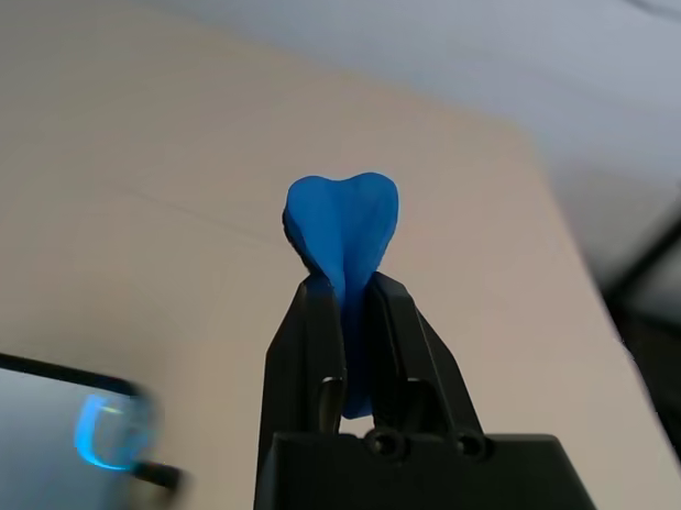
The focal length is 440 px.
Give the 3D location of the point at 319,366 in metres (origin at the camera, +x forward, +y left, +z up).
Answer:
(0.087, 0.004, -0.022)

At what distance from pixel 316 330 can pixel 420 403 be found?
2.7 cm

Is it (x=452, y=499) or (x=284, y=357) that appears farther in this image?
(x=284, y=357)

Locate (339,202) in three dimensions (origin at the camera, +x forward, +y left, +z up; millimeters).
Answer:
(134, 0, 16)

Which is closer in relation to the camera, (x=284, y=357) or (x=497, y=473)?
(x=497, y=473)

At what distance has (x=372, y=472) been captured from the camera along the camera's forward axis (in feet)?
0.206

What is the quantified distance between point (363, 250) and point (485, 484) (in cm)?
7.4

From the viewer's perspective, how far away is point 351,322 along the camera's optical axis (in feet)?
0.396

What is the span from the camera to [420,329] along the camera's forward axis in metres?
0.103

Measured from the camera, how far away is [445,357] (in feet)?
0.318

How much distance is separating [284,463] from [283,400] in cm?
2.0

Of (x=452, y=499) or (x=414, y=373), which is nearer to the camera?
(x=452, y=499)

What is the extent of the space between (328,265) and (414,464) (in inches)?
2.52

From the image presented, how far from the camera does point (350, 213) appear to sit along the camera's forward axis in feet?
0.434

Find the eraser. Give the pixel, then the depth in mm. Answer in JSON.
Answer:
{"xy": [341, 222], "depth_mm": 131}

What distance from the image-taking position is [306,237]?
12.3 cm

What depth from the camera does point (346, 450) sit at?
0.065m

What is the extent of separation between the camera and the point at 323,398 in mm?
84
